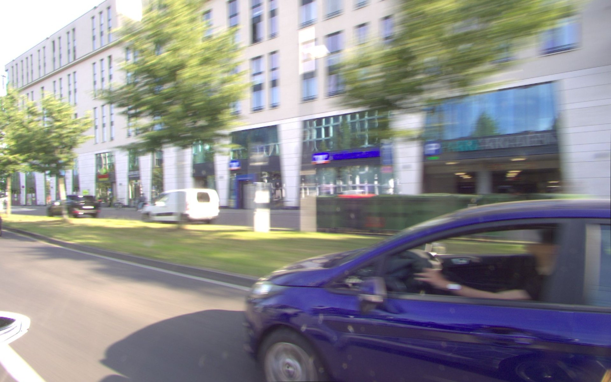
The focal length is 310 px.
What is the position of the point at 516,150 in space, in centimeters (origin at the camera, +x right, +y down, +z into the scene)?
(1192, -253, 1766)

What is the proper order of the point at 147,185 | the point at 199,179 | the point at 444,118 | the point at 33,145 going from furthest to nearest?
the point at 147,185, the point at 199,179, the point at 33,145, the point at 444,118

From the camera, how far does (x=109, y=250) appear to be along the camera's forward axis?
862 cm

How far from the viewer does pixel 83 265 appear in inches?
288

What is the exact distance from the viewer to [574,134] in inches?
639

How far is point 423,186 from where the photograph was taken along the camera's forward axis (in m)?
24.4

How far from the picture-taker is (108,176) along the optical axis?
133 feet

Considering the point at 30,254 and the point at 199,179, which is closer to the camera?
the point at 30,254

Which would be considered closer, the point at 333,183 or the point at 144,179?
the point at 333,183

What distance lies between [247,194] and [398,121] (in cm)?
2221

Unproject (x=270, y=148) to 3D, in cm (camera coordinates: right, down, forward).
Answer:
(-305, -399, 2691)

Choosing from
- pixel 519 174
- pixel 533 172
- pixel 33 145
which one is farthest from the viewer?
pixel 519 174

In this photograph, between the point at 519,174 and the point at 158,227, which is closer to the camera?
the point at 158,227

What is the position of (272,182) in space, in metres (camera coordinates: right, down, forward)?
(-2.85, -1.15, 26.71)

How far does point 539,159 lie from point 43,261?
24400 mm

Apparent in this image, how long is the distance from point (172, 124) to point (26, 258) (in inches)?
204

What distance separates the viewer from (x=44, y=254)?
8.84 m

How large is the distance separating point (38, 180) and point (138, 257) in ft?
198

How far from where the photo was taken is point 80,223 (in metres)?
15.7

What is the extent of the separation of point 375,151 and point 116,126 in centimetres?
3390

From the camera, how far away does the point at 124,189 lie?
38.5 metres

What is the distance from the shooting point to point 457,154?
63.2 feet

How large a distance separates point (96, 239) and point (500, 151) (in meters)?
20.2
